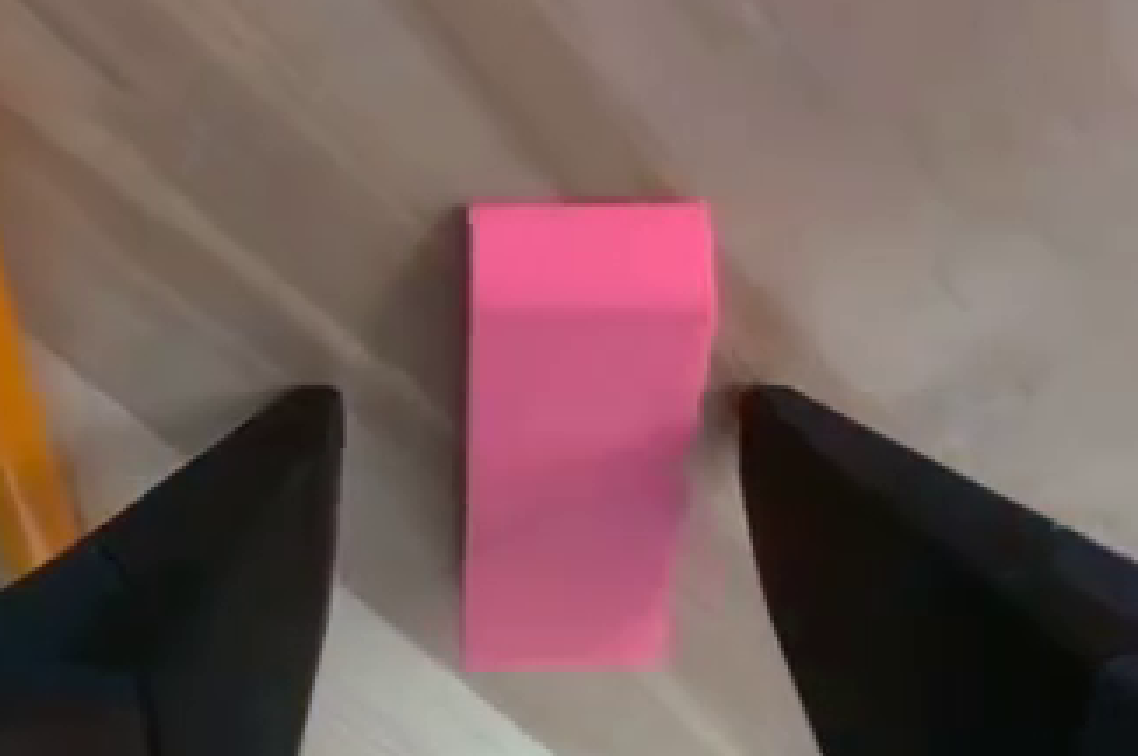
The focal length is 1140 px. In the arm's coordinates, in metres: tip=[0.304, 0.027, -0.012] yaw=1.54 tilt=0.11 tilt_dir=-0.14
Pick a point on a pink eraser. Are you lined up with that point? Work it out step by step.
Pink eraser: pixel (586, 481)
Going straight down, the gripper lands at: (551, 434)
Error right in the picture ≈ 0.003 m
Error up in the picture ≈ -0.002 m
Picture right, in the arm's axes = (cos(yaw), sin(yaw)) = (cos(1.54), sin(1.54)) = (0.031, 1.000)
Picture up, in the arm's axes = (-sin(yaw), cos(yaw)) = (-1.000, 0.031)
Move = error right × picture right + error up × picture up = 0.003 × (0.031, 1.000) + (-0.002) × (-1.000, 0.031) = (0.002, 0.003) m
New position = tip + move = (0.304, 0.027) + (0.002, 0.003) = (0.306, 0.030) m
Length of the move = √(0.002² + 0.003²) = 0.004 m
Lined up (within 0.02 m)? 0.004 < 0.02, so yes
